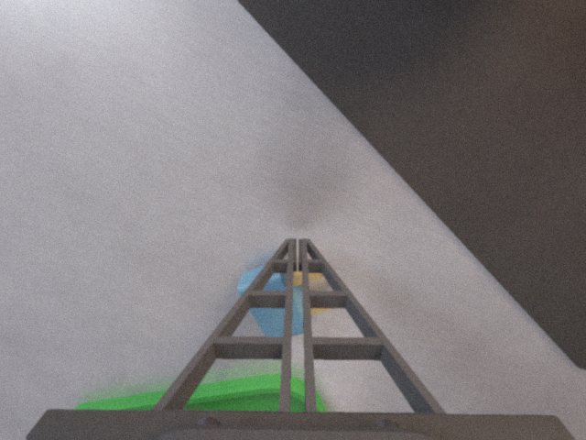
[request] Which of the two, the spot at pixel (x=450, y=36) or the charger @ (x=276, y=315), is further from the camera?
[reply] The charger @ (x=276, y=315) lies farther out.
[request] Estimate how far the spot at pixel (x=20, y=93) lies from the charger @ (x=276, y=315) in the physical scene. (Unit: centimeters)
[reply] Estimated: 16 cm.
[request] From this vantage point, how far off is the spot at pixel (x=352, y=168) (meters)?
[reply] The spot at pixel (x=352, y=168) sits about 0.13 m away.
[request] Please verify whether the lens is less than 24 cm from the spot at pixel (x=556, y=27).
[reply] Yep.
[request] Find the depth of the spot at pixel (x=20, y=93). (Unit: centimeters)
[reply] It's about 13 cm away.
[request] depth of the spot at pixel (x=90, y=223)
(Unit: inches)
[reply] 6 in.
